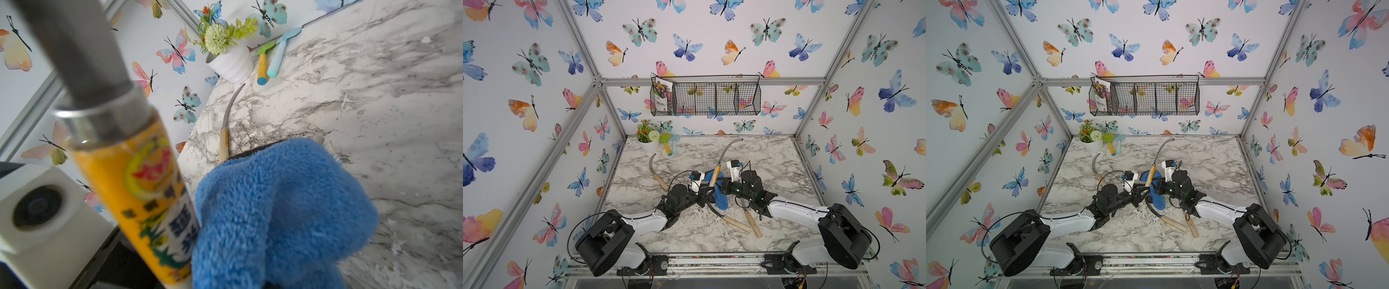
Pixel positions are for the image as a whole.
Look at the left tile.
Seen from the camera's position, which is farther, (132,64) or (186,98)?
(186,98)

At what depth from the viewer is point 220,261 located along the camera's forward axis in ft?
0.170

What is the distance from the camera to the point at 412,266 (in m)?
0.147

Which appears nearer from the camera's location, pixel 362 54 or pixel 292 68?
pixel 362 54

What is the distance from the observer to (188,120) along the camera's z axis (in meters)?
0.702

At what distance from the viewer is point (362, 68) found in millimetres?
264

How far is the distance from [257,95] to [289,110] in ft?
0.423

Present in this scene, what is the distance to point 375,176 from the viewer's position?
19.3 cm

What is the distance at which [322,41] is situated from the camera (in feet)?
1.165

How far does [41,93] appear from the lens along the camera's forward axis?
1.357 ft

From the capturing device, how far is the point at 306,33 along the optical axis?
1.347ft

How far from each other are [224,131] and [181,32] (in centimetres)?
45.9

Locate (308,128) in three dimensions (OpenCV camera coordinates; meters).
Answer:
(0.133, -0.025, 0.286)

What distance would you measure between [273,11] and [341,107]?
0.381 metres

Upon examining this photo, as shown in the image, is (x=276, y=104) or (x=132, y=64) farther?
(x=132, y=64)

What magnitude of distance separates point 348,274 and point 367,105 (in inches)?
8.07

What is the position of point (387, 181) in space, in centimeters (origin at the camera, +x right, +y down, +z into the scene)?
(17.7, 4.0, 18.4)
